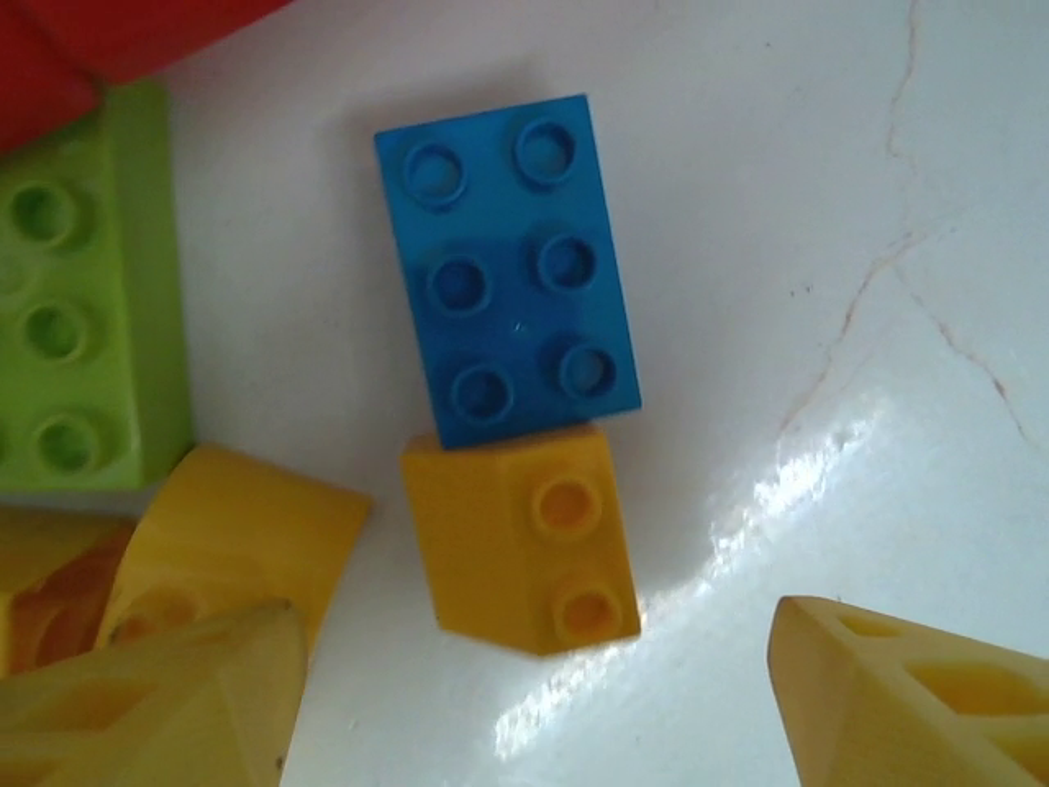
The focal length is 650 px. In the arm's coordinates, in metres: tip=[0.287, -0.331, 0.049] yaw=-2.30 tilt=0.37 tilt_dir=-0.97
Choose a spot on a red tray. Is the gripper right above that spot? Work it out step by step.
Red tray: pixel (99, 41)
Going straight down, the gripper lands at: (536, 632)
Gap right in the picture ≈ -0.053 m
Gap up in the picture ≈ 0.079 m
Picture right, in the arm's axes = (cos(yaw), sin(yaw)) = (cos(-2.30), sin(-2.30)) = (-0.666, -0.746)
Picture up, in the arm's axes = (-sin(yaw), cos(yaw)) = (0.746, -0.666)
Move = gap right × picture right + gap up × picture up = -0.053 × (-0.666, -0.746) + 0.079 × (0.746, -0.666) = (0.094, -0.013) m
New position = tip + move = (0.287, -0.331) + (0.094, -0.013) = (0.381, -0.344) m
Length of the move = √(0.094² + (-0.013)²) = 0.095 m
Lined up (within 0.02 m)? 0.095 ≥ 0.02, so no
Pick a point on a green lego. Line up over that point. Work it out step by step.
Green lego: pixel (82, 312)
Going straight down, the gripper lands at: (536, 632)
Gap right in the picture ≈ -0.064 m
Gap up in the picture ≈ 0.048 m
Picture right, in the arm's axes = (cos(yaw), sin(yaw)) = (cos(-2.30), sin(-2.30)) = (-0.666, -0.746)
Picture up, in the arm's axes = (-sin(yaw), cos(yaw)) = (0.746, -0.666)
Move = gap right × picture right + gap up × picture up = -0.064 × (-0.666, -0.746) + 0.048 × (0.746, -0.666) = (0.078, 0.016) m
New position = tip + move = (0.287, -0.331) + (0.078, 0.016) = (0.365, -0.315) m
Length of the move = √(0.078² + 0.016²) = 0.080 m
Lined up before the move (within 0.02 m)? 0.080 ≥ 0.02, so no
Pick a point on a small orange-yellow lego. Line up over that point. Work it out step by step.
Small orange-yellow lego: pixel (530, 541)
Going straight down, the gripper lands at: (536, 632)
Gap right in the picture ≈ -0.001 m
Gap up in the picture ≈ 0.014 m
Picture right, in the arm's axes = (cos(yaw), sin(yaw)) = (cos(-2.30), sin(-2.30)) = (-0.666, -0.746)
Picture up, in the arm's axes = (-sin(yaw), cos(yaw)) = (0.746, -0.666)
Move = gap right × picture right + gap up × picture up = -0.001 × (-0.666, -0.746) + 0.014 × (0.746, -0.666) = (0.011, -0.009) m
New position = tip + move = (0.287, -0.331) + (0.011, -0.009) = (0.298, -0.340) m
Length of the move = √(0.011² + (-0.009)²) = 0.014 m
Lined up before the move (within 0.02 m)? 0.014 < 0.02, so yes
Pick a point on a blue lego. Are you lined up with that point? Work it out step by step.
Blue lego: pixel (505, 271)
Going straight down, the gripper lands at: (536, 632)
Gap right in the picture ≈ -0.004 m
Gap up in the picture ≈ 0.053 m
Picture right, in the arm's axes = (cos(yaw), sin(yaw)) = (cos(-2.30), sin(-2.30)) = (-0.666, -0.746)
Picture up, in the arm's axes = (-sin(yaw), cos(yaw)) = (0.746, -0.666)
Move = gap right × picture right + gap up × picture up = -0.004 × (-0.666, -0.746) + 0.053 × (0.746, -0.666) = (0.042, -0.032) m
New position = tip + move = (0.287, -0.331) + (0.042, -0.032) = (0.329, -0.363) m
Length of the move = √(0.042² + (-0.032)²) = 0.053 m
Lined up (within 0.02 m)? 0.053 ≥ 0.02, so no
